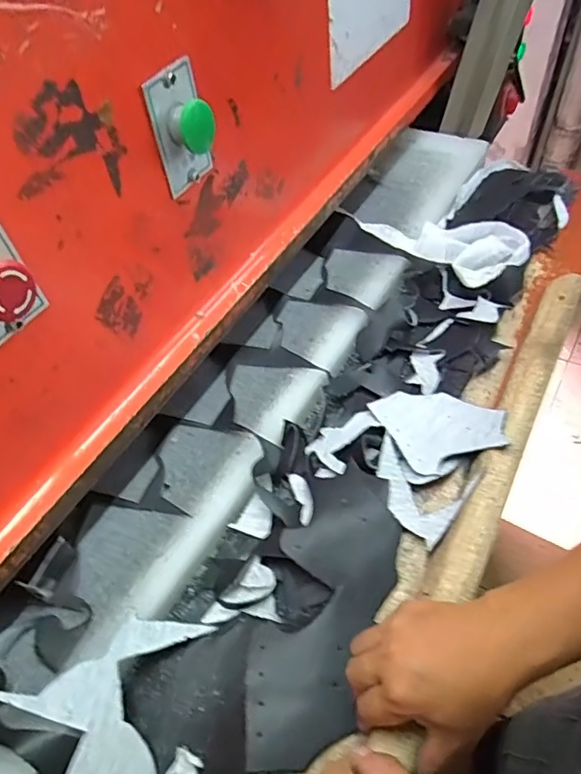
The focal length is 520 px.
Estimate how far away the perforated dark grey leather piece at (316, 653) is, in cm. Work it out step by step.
Endpoints: (359, 468), (273, 773)
Real size ≈ 27.4 cm
Size in the image = √((359 − 273)² + (773 − 468)²) = 317 px
Depth = focal length × real size / size in the image = 520 × 27.4 / 317 = 44.9 cm
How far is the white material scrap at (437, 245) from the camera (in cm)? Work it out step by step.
Endpoints: (362, 230), (526, 235)
Real size ≈ 22.8 cm
Size in the image = √((526 − 362)² + (235 − 230)²) = 164 px
Depth = focal length × real size / size in the image = 520 × 22.8 / 164 = 72.3 cm
